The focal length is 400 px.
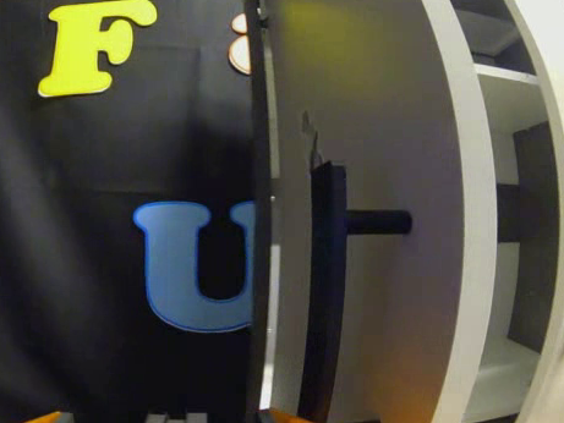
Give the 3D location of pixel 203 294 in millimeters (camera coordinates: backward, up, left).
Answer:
(-831, -207, 168)

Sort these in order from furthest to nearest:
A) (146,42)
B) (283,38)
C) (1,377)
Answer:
(146,42), (1,377), (283,38)

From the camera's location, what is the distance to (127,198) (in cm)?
80.6

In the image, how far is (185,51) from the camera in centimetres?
87.5

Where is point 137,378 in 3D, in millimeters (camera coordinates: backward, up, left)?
(-770, -435, 308)

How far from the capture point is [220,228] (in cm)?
84.9

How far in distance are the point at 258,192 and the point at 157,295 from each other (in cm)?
55.3

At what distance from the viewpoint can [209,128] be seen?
2.835ft

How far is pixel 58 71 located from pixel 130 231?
0.49 metres

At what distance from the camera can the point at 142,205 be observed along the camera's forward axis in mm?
813

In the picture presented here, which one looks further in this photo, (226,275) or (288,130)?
(226,275)

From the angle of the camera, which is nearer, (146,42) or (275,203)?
(275,203)

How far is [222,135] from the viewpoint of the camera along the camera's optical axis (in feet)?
2.85

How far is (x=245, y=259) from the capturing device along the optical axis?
853mm

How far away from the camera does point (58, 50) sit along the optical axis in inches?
31.10

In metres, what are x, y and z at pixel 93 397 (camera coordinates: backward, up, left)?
(-0.731, -0.497, 0.408)

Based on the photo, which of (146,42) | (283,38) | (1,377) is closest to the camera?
(283,38)

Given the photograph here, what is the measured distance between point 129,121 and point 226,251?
40.3cm

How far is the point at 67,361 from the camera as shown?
0.72m

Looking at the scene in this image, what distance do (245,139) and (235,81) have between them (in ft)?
0.56

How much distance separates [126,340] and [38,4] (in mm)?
1056

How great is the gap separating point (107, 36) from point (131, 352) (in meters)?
0.89

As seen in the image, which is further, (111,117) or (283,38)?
(111,117)
